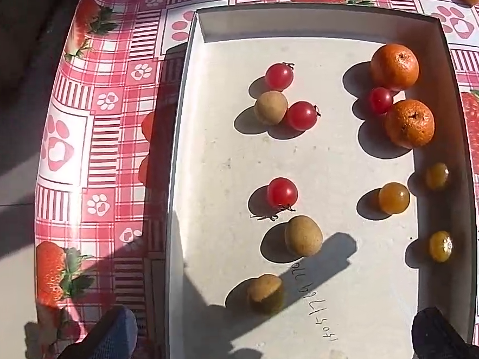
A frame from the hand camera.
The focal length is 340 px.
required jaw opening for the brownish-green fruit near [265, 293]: 1 inch
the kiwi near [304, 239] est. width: 1 inch
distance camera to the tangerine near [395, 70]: 9 inches
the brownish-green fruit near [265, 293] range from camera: 8 inches
